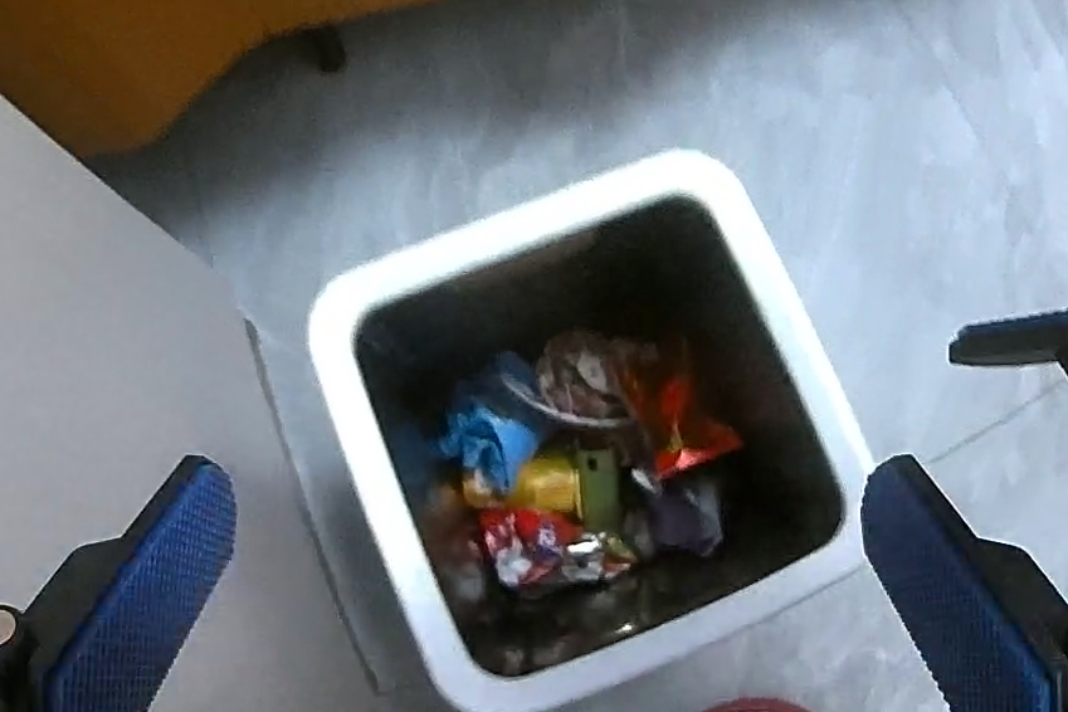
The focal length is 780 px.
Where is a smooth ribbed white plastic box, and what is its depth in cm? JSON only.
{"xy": [667, 225], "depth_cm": 39.4}
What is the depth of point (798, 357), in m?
0.33
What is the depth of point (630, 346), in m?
0.54
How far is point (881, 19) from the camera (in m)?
0.74
